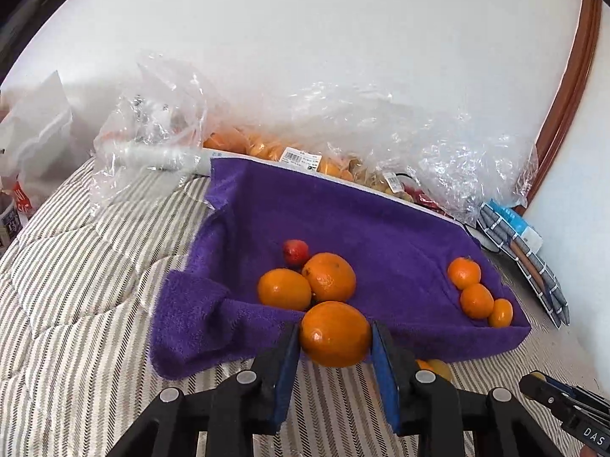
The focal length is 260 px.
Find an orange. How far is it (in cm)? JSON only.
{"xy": [335, 335], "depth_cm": 10.6}
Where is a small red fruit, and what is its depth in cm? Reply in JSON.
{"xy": [295, 251], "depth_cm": 20.8}
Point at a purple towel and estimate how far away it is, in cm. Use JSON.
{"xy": [210, 318], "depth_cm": 11.6}
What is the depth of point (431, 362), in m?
0.176
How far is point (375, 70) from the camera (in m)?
0.368
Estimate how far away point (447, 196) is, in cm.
40.5
